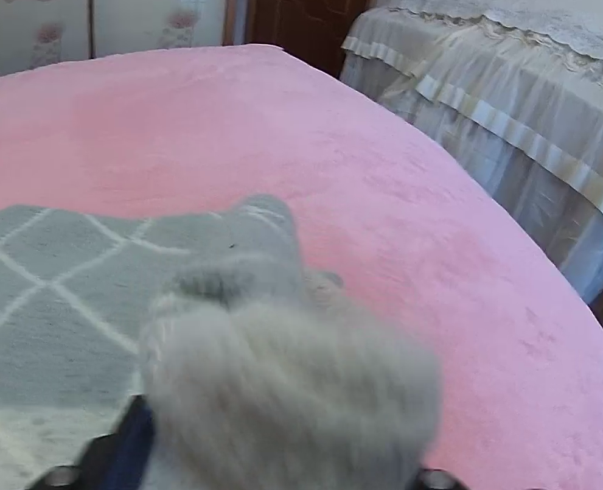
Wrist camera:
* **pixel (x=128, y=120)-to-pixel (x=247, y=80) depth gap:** 25.8 centimeters
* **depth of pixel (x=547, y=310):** 29.8 centimeters
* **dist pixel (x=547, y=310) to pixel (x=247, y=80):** 70.3 centimeters
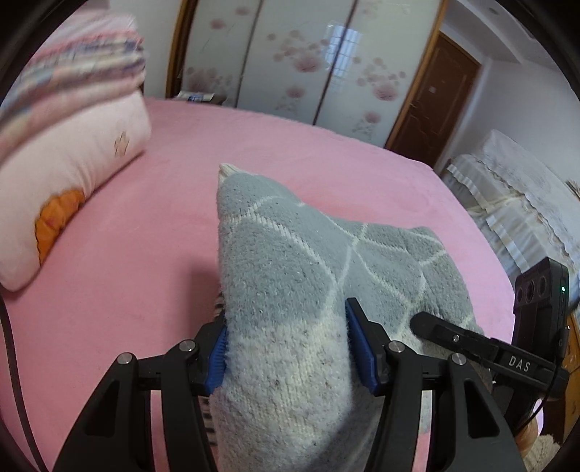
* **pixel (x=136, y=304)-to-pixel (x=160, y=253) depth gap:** 8.6 centimeters
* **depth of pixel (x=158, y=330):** 30.0 centimeters
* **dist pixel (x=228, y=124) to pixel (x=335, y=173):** 63.0 centimeters
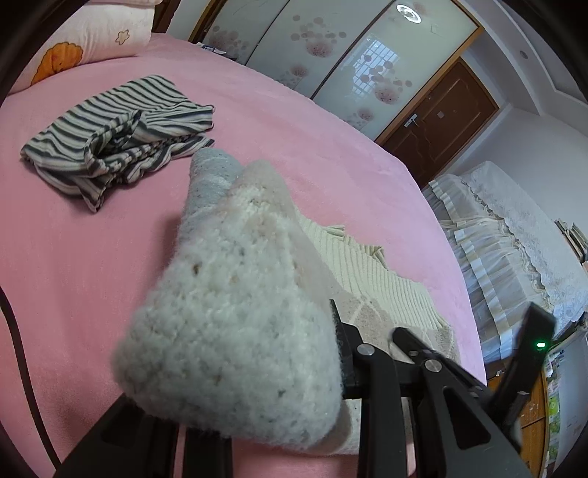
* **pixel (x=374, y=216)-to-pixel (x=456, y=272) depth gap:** 14.2 centimeters
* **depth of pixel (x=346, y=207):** 42.7 centimeters
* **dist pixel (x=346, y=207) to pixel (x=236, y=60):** 204.0 centimeters
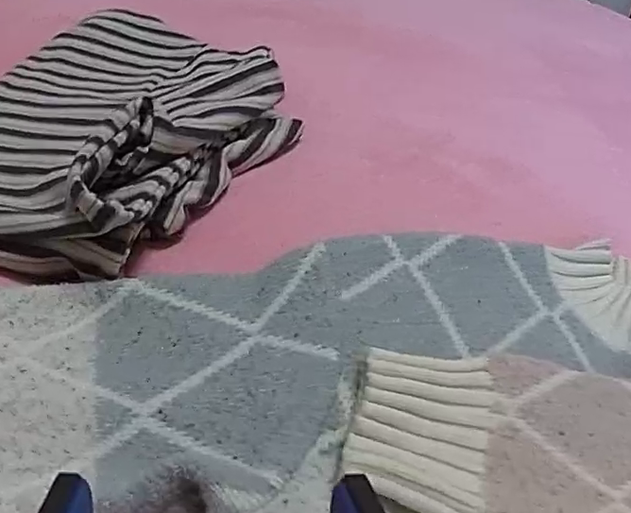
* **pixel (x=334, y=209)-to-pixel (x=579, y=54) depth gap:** 44.9 centimeters
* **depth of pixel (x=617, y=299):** 34.9 centimeters
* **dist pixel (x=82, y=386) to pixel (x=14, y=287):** 9.6 centimeters
